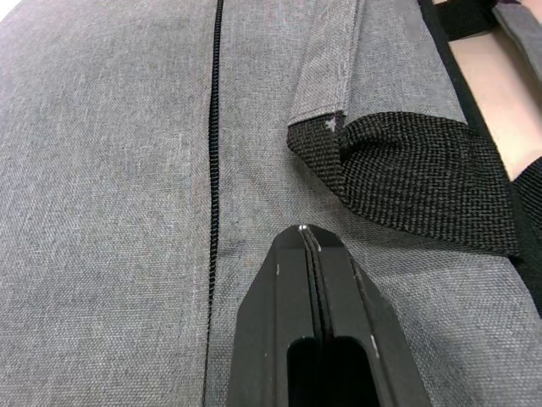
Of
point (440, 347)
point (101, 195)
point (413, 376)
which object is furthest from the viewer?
point (101, 195)

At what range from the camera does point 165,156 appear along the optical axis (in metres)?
0.114

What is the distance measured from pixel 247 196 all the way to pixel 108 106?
0.069m

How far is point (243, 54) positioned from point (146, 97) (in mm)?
41

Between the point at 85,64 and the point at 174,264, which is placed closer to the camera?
the point at 174,264

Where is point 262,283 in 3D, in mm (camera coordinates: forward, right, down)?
(72, -2, 17)

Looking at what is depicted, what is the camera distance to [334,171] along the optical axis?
9.3 cm

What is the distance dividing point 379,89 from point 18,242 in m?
0.128

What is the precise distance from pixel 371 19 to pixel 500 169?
0.075 m

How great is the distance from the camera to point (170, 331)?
0.289 feet

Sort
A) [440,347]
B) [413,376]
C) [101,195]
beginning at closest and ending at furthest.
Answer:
[413,376], [440,347], [101,195]

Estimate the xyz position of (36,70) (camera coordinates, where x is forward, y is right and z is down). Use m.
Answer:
(0.142, -0.101, -0.057)

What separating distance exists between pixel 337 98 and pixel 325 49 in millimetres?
27

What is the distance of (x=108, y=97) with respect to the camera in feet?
0.425

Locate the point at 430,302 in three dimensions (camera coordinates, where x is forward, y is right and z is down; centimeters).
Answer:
(8.4, 4.0, 2.5)

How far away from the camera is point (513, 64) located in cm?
14.6

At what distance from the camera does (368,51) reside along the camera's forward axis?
0.120 m

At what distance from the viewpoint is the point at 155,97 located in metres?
0.127

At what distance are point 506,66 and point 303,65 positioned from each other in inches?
3.76

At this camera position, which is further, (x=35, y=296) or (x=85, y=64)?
(x=85, y=64)

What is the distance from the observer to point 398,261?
9.2 centimetres

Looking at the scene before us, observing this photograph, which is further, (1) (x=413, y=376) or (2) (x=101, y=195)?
(2) (x=101, y=195)

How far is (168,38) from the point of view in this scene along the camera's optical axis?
14.0 centimetres
